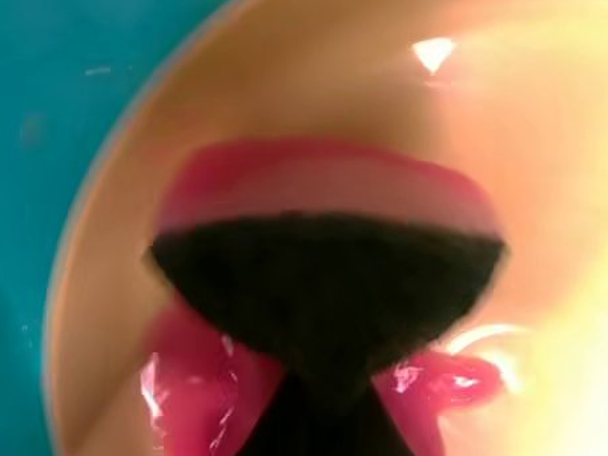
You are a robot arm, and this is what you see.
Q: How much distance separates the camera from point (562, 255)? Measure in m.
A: The camera is 0.087 metres from point (562, 255).
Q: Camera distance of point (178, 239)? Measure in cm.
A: It's roughly 8.8 centimetres from the lens.
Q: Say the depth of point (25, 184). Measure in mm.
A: Looks like 98 millimetres.
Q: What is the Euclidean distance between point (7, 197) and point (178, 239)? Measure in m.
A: roughly 0.043 metres
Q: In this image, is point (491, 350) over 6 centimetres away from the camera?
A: Yes.
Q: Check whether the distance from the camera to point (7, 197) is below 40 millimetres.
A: No.
